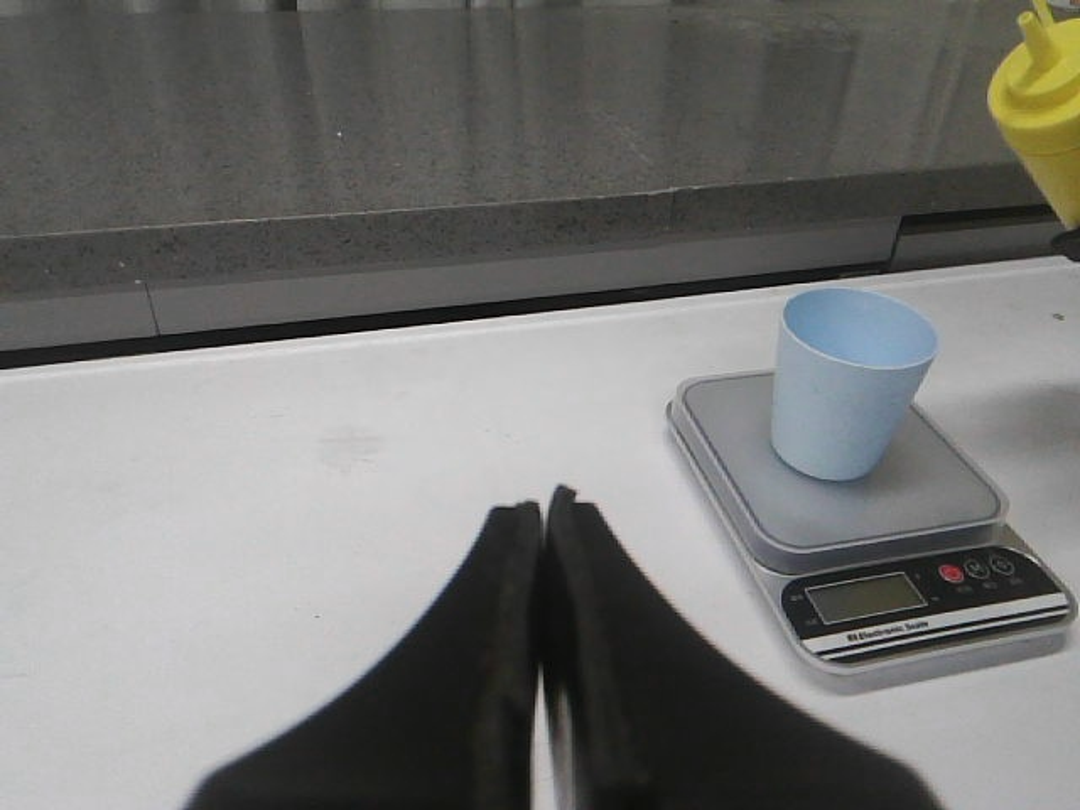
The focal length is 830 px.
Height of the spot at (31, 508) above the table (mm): 0
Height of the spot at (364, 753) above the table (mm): 276
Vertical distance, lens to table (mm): 334
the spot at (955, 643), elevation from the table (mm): 18
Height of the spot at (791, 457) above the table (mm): 45
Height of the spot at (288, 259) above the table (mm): 67
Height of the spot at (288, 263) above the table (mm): 64
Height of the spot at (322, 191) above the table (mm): 97
